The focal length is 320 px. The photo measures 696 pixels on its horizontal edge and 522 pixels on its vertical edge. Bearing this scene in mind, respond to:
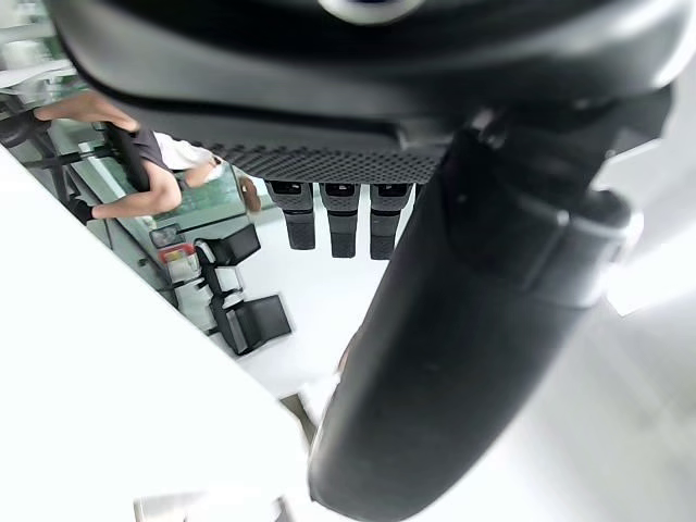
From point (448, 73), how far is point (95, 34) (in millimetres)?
46

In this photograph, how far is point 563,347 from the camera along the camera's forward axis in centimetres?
5.5

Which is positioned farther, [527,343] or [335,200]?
[335,200]

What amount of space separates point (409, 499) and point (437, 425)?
0.092ft

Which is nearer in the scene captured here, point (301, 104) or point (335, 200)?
point (301, 104)

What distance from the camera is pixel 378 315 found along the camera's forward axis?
6.1 centimetres

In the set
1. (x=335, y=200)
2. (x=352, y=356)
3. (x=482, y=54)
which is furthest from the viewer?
(x=335, y=200)

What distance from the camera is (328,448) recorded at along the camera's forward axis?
0.079m

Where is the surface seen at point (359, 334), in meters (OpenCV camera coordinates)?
(-0.001, 0.012, 0.068)

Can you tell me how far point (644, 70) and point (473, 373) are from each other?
4.8 cm

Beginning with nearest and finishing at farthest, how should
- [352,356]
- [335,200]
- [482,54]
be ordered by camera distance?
[482,54] < [352,356] < [335,200]

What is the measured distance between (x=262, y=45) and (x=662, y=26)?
0.157ft

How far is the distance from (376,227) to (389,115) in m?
0.109

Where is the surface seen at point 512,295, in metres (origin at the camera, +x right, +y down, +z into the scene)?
(0.023, 0.003, 0.049)

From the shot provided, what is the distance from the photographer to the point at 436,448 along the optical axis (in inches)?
2.60

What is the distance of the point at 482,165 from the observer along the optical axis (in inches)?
1.87

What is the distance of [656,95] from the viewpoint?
0.045 m

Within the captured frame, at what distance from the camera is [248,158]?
7.7cm

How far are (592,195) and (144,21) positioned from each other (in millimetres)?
64

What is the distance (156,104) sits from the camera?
5.0 cm

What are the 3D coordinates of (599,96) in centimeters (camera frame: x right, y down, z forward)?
(3.2, -2.4, 4.4)

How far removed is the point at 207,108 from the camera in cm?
5.0
